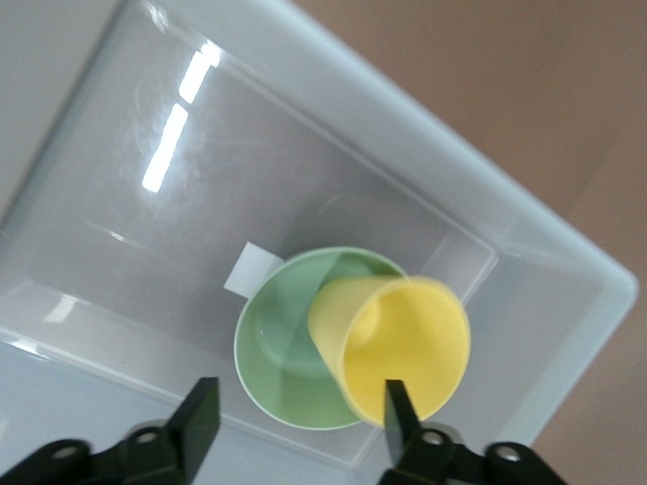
When you look at this picture and think about how far things are from the camera, which would you say is nearer, the bowl at x=284, y=345 or the spot at x=48, y=447?
Answer: The spot at x=48, y=447
Compute the norm of the vector from the bowl at x=284, y=345 to the spot at x=367, y=333. In centimetres, please.
Answer: 6.0 centimeters
Let me know whether the cup at x=398, y=338 is farther from the camera than 60 centimeters. Write 1 for yes and 0 for no.
Answer: 0
What's the as-the-crow-flies distance from the cup at x=398, y=338 to the spot at x=397, y=442 in centimetres?
Answer: 13.6 centimeters
How far off is the spot at x=90, y=127 from whoever took this picture in centimetres?
Answer: 22.4 centimeters
Give the depth of the spot at x=397, y=442 relative to the camera. In centimetres, please.
Answer: 12.5 centimeters
Between the spot at x=383, y=379 and the spot at x=367, y=333, which is nearer the lens?
Answer: The spot at x=383, y=379
